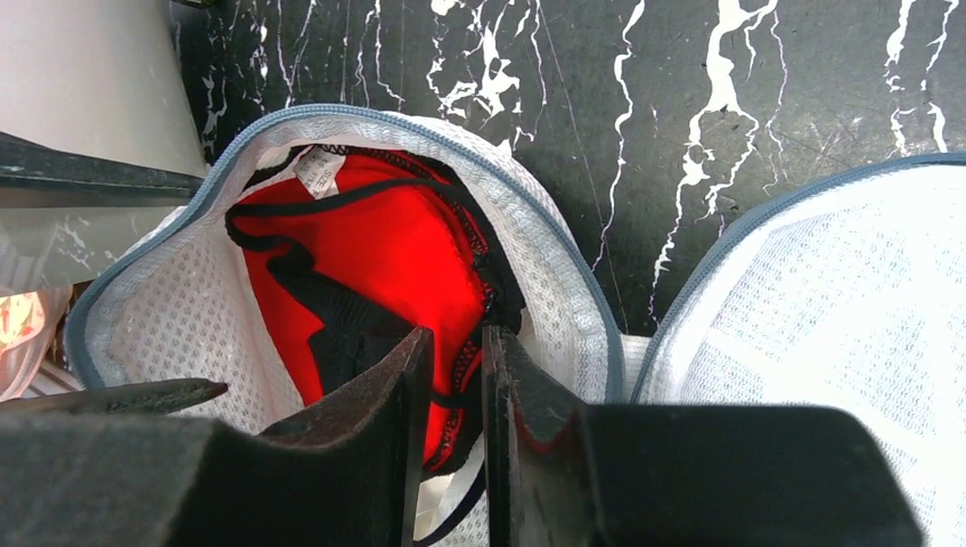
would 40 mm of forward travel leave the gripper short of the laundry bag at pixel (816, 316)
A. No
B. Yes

A

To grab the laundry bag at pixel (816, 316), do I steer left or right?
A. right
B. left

A

